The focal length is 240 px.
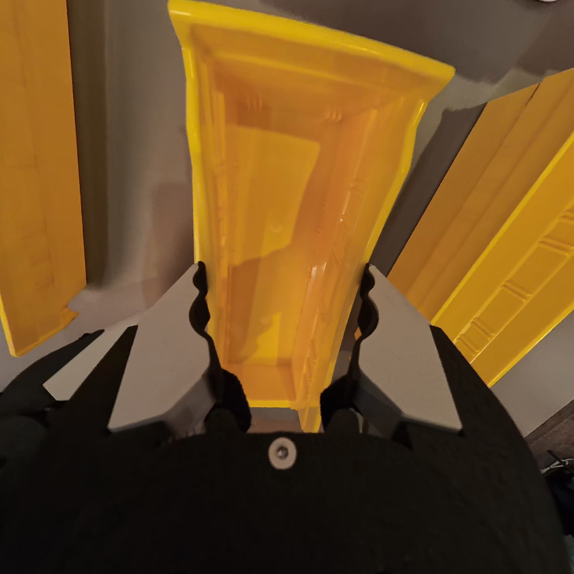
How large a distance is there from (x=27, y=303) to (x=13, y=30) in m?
0.169

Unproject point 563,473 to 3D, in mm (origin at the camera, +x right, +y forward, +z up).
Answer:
(2294, 1994, -1544)

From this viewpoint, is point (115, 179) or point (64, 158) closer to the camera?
point (64, 158)

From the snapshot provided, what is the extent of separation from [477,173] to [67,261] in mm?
362

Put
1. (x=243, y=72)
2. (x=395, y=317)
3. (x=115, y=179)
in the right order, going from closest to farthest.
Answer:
1. (x=395, y=317)
2. (x=243, y=72)
3. (x=115, y=179)

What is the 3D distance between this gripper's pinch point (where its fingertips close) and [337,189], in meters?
0.070

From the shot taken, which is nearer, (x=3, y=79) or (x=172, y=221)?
(x=3, y=79)

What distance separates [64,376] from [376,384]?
0.567 ft

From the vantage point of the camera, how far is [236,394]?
187 millimetres

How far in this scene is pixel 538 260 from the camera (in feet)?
0.698

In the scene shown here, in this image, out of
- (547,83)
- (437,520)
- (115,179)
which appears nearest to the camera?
(437,520)

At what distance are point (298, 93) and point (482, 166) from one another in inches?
6.22

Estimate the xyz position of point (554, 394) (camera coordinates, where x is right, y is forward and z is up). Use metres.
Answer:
(0.463, 0.417, -0.186)

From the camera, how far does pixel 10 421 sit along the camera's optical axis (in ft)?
0.418

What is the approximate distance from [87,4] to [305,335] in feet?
0.969

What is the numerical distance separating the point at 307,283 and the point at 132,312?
0.217 metres

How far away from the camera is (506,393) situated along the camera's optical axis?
16.12 inches

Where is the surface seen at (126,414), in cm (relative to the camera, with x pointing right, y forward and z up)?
(-4.0, 6.0, -3.2)

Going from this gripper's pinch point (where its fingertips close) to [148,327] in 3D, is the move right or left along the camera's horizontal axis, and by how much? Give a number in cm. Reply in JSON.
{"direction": "left", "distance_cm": 4.9}

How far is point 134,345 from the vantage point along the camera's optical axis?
0.079 m

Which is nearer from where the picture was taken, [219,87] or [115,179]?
[219,87]

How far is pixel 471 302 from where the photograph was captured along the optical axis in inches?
10.27

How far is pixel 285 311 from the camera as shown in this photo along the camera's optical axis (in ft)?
0.852

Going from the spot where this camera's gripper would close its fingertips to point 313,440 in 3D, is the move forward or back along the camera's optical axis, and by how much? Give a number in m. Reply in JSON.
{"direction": "back", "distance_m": 0.101}

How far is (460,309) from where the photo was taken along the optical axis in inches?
10.68

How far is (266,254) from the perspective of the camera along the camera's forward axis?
22.6cm

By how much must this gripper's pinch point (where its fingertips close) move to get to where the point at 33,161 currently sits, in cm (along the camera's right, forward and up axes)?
(-17.0, 1.0, 6.9)
